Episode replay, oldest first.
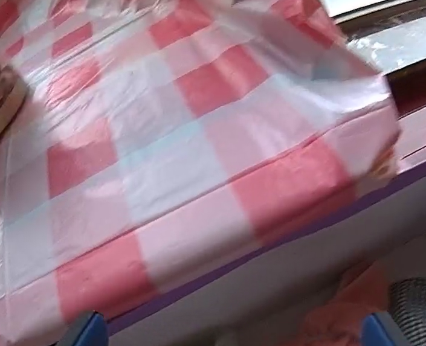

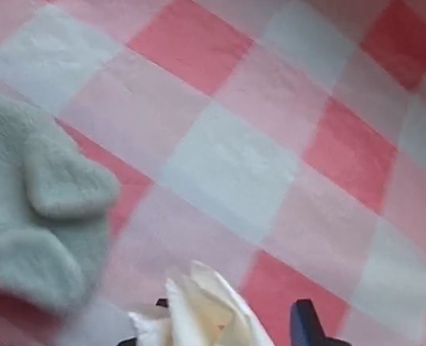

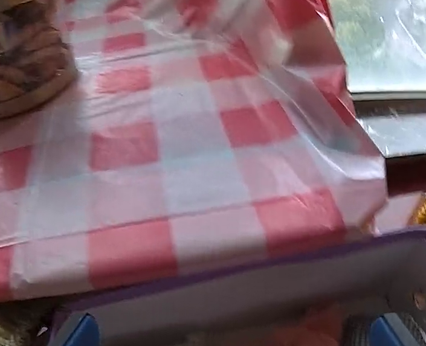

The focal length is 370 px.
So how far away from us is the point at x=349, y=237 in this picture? 0.24 m
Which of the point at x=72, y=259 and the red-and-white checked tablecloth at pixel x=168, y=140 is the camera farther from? The red-and-white checked tablecloth at pixel x=168, y=140
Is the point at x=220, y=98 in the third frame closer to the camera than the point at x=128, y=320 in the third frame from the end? No
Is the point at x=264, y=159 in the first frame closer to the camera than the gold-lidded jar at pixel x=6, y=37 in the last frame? Yes
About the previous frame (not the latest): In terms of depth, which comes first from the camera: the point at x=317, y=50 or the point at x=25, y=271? The point at x=25, y=271
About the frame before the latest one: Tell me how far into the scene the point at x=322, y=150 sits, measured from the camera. 0.20 m
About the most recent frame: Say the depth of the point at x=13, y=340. 0.20 m
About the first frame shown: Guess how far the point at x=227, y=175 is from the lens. 0.20 m
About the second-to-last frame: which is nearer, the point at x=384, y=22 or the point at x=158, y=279 The point at x=158, y=279
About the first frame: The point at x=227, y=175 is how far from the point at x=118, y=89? 0.14 m
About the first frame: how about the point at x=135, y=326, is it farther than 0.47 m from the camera No
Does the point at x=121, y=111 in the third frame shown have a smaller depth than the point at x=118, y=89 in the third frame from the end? No
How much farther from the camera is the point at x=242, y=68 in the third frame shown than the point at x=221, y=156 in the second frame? 0.20 m
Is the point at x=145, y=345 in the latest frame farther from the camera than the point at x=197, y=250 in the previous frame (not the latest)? Yes
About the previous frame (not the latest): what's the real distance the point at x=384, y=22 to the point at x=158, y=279 0.23 m
